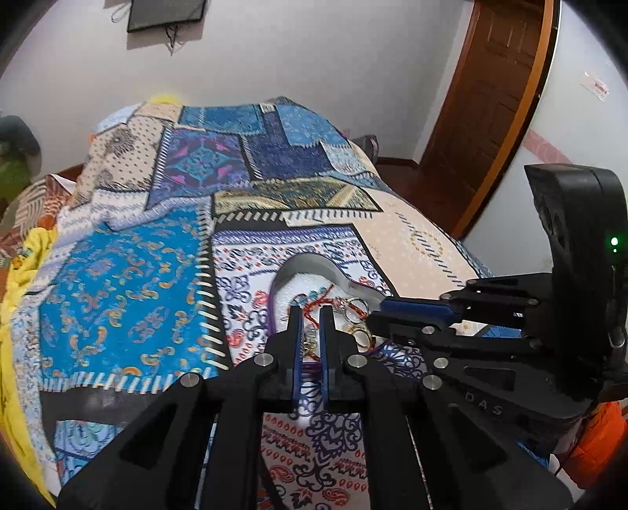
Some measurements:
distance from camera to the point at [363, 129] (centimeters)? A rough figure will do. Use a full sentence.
From the lens, the point at [363, 129] is about 164cm away.

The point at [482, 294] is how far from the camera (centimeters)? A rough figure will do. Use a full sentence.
The camera is separated from the point at [482, 294] by 13cm.

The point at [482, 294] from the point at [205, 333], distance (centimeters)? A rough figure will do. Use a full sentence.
The direct distance between the point at [482, 294] and the point at [205, 333] works out to 20cm.

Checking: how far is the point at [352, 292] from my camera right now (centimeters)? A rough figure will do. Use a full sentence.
The distance between the lens and the point at [352, 292] is 19cm.

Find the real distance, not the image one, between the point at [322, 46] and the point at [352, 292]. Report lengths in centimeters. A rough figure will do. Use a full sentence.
Between the point at [322, 46] and the point at [352, 292], the distance is 151cm.

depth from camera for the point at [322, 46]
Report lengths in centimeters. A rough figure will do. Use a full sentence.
From where the picture was taken, the point at [322, 46] is about 104cm away.

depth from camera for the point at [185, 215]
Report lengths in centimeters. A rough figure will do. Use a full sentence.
The estimated depth of the point at [185, 215] from the camera is 28cm.

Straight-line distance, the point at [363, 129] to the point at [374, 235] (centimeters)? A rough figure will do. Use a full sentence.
The distance separating the point at [363, 129] and the point at [374, 235] is roughly 165cm.

